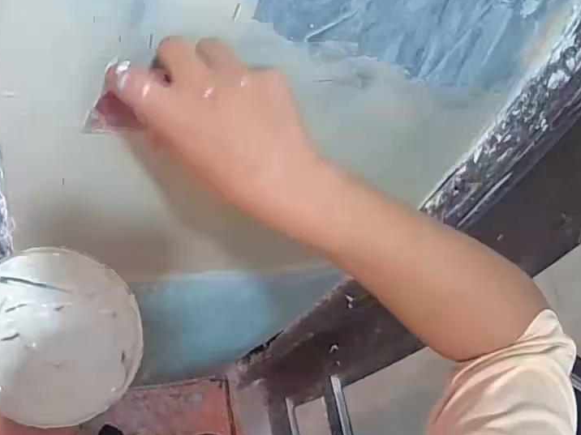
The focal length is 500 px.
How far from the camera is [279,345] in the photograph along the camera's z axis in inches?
49.71

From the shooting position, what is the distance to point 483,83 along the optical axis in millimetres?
523

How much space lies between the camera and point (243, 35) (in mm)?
345

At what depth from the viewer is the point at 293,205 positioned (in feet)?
1.028

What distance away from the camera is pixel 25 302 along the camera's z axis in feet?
1.199

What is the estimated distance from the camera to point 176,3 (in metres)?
0.300

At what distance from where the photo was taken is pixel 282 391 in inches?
53.90

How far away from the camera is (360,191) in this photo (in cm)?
31.9

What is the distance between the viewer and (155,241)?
24.59 inches
